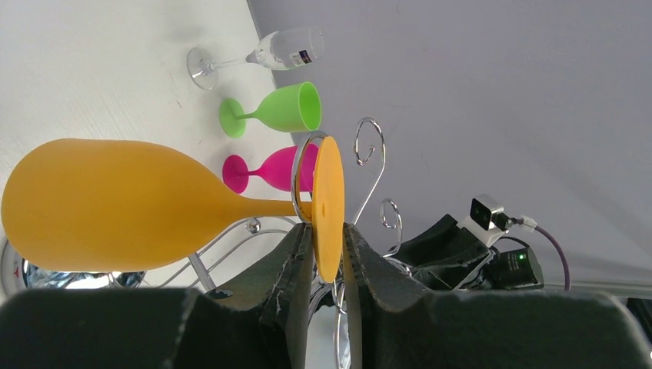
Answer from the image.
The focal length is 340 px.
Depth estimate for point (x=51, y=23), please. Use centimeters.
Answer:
36cm
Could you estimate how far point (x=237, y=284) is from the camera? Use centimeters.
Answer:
8cm
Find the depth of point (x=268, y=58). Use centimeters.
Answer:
50cm
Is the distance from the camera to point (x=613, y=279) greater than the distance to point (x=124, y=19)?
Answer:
yes
